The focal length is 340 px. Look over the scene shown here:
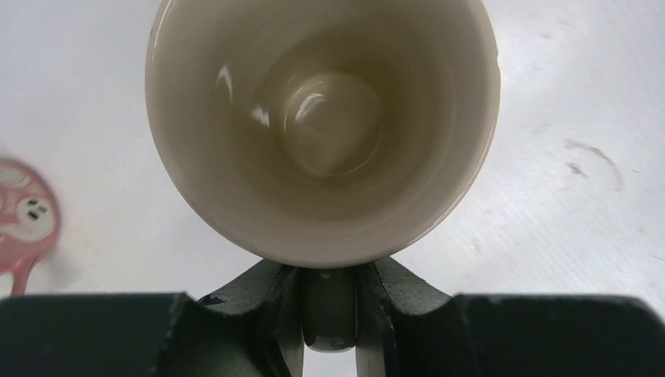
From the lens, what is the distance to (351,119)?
156 millimetres

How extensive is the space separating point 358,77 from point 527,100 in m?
0.122

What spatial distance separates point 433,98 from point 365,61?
0.041m

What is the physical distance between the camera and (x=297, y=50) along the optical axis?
0.427 ft

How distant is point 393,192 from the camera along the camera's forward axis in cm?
11.1

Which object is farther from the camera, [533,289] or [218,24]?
[533,289]

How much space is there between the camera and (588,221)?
0.215 m

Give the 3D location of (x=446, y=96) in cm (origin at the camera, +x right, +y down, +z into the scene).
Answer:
(3.4, -2.9, 9.9)

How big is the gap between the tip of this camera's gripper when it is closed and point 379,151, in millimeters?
44

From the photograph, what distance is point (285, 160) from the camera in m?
0.152

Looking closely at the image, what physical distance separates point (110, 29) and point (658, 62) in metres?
0.348

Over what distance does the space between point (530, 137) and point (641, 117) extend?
6.3 centimetres

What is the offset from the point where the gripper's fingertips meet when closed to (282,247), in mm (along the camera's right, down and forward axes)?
(-12, -4, -56)

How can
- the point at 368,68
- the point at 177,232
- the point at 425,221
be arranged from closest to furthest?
the point at 425,221, the point at 368,68, the point at 177,232

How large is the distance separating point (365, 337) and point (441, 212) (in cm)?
4.1

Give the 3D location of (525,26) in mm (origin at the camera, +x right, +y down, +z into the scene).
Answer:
(114, -99, 194)

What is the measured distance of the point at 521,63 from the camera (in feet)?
0.654

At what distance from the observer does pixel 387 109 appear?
14.5 cm

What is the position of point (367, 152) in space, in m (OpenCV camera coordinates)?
(0.016, -0.019, 0.157)

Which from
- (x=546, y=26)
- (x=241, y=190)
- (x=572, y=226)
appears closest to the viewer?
(x=241, y=190)

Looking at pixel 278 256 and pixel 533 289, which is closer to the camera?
pixel 278 256

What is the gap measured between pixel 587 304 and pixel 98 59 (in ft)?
1.002

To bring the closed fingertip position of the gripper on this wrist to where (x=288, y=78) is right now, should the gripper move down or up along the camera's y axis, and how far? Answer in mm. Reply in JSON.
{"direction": "up", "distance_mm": 67}

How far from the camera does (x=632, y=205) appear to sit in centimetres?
20.9

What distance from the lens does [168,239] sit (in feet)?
0.889

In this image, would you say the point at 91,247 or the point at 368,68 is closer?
the point at 368,68

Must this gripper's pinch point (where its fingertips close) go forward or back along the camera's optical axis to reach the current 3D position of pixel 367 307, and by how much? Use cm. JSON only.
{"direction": "back", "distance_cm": 6.1}
